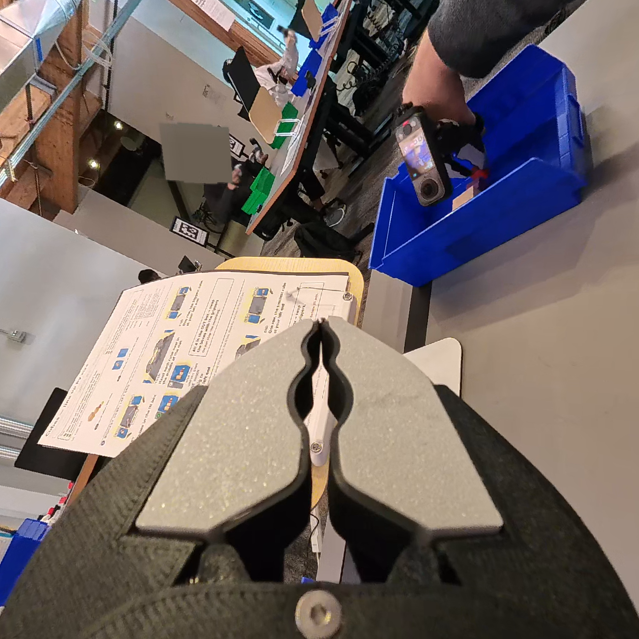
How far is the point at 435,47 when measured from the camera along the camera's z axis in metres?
0.478

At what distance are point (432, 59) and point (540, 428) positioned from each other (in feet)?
1.484

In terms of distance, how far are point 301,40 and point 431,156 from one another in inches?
184.81

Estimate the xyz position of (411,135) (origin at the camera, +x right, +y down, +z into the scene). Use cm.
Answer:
(12.1, -23.3, 51.3)

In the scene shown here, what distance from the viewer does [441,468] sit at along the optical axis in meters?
0.070

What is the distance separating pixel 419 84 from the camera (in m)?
0.518

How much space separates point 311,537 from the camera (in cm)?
102.7

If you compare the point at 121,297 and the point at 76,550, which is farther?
the point at 121,297

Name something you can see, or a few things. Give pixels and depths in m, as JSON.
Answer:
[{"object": "grey bench", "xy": [602, 438], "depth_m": 0.323}, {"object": "silver hex screw", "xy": [318, 615], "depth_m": 0.047}]

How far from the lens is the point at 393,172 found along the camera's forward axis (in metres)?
2.829

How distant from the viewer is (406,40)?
143.65 inches

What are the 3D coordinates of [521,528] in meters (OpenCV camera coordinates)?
(0.034, 0.035, 0.059)

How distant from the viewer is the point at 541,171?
0.423m

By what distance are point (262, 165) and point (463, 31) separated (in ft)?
9.685

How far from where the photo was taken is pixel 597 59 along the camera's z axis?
1.776ft

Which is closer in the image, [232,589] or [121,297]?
[232,589]

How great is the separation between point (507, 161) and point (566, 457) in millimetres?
461
